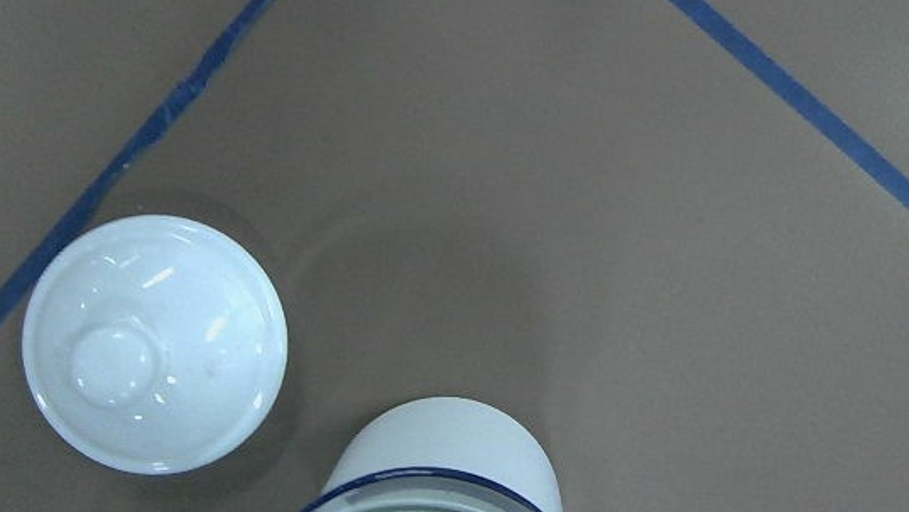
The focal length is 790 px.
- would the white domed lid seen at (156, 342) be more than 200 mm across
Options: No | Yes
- No
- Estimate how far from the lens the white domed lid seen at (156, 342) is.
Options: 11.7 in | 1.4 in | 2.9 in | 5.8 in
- 11.7 in
